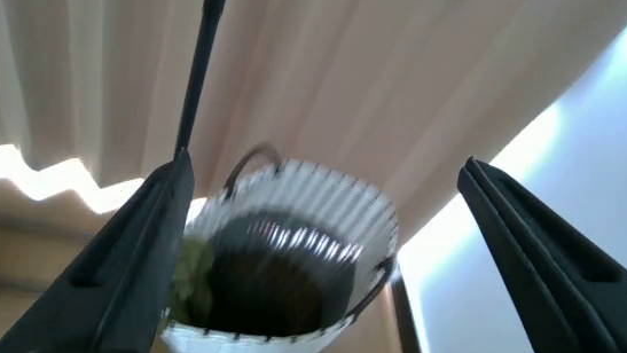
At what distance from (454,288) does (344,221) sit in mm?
436

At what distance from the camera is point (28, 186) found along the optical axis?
988 millimetres

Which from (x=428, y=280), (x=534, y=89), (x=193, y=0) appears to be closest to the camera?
(x=193, y=0)

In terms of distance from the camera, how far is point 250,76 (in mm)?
861

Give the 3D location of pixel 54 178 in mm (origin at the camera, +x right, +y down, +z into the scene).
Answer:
(-728, 5, 1017)

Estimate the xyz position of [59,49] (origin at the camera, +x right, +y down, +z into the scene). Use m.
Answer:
(-0.566, -0.282, 0.811)

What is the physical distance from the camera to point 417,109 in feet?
3.078

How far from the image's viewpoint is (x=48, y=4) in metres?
0.741

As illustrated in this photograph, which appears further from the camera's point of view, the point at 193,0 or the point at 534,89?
the point at 534,89

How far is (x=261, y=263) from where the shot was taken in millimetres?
966

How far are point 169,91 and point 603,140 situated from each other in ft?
3.280

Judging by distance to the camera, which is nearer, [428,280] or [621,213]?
[621,213]

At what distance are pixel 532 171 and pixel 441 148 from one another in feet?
0.759

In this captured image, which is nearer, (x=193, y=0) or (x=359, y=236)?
(x=193, y=0)

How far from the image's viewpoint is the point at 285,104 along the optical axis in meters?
0.906

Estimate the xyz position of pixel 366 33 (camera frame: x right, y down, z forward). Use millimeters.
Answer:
(112, -303, 805)

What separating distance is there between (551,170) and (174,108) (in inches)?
37.04

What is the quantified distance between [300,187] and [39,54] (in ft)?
2.116

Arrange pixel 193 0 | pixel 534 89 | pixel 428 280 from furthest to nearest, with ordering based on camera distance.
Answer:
pixel 428 280 → pixel 534 89 → pixel 193 0

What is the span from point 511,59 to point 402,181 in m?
0.418

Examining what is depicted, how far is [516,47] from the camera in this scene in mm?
850

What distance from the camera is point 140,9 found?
74.7cm

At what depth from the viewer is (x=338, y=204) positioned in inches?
35.48
